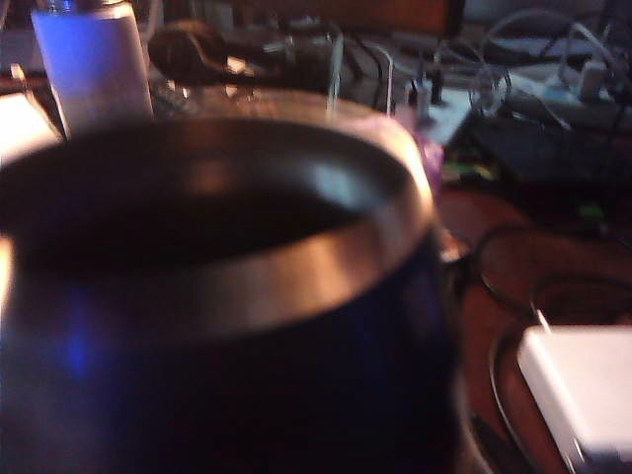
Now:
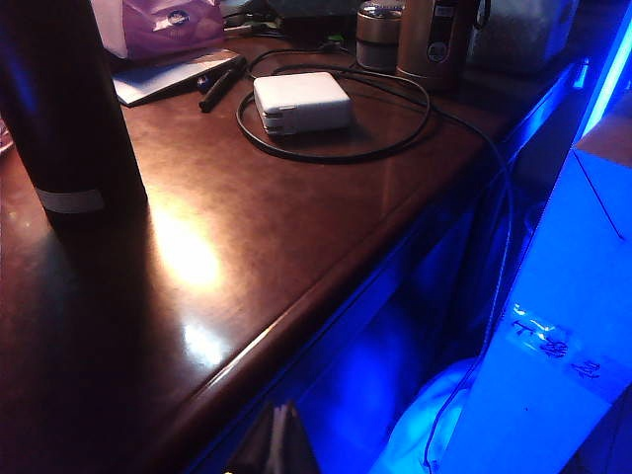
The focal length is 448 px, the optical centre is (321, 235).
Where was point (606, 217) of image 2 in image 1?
out of view
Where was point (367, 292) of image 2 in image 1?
out of view
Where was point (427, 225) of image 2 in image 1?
out of view
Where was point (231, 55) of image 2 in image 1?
[454, 245]
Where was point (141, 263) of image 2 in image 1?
out of view
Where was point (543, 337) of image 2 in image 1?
out of view
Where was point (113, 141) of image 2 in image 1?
out of view
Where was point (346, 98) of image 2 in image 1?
out of view
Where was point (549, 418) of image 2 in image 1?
out of view
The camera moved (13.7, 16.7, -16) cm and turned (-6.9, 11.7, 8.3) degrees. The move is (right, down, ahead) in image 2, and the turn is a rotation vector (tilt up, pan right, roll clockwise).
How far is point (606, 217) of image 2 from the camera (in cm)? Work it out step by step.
In image 1: out of view, so can't triangulate
Estimated depth: about 33.4 cm
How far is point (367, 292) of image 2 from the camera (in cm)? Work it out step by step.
In image 1: out of view, so can't triangulate
Estimated depth: about 28.8 cm
